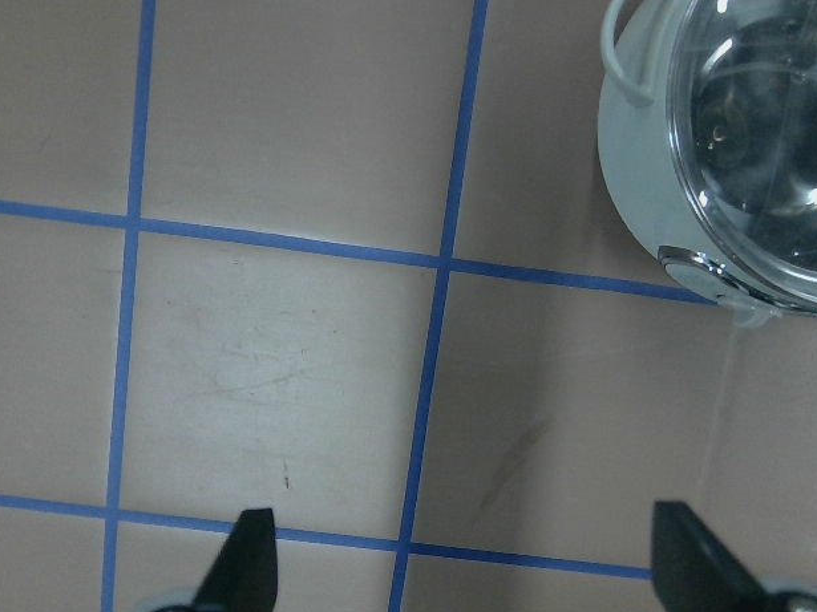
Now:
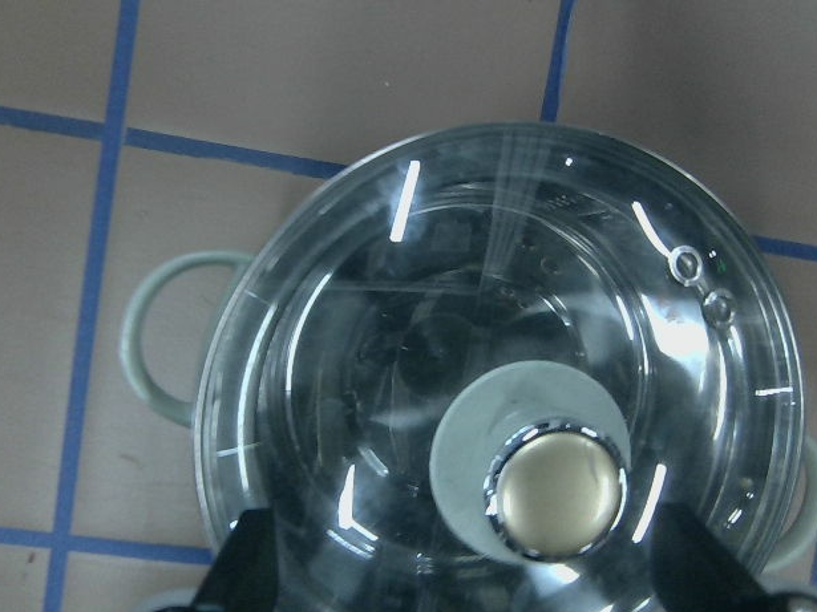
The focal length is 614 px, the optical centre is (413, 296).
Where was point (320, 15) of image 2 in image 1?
out of view
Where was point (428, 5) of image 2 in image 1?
out of view
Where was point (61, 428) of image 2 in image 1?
[448, 176]
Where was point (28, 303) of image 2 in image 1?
[427, 77]
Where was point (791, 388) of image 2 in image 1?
out of view
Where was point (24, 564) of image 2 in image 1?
[418, 283]
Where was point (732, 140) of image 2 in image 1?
out of view
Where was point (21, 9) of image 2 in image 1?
out of view
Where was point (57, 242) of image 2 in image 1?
[450, 28]
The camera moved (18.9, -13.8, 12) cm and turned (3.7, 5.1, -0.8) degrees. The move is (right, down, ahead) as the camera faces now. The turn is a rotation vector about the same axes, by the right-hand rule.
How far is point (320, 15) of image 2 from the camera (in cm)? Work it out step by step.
Match in image 1: out of view, so can't triangulate
Depth ≈ 35.0 cm
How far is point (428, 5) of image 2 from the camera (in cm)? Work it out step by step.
Match in image 1: out of view, so can't triangulate
Depth ≈ 35.6 cm
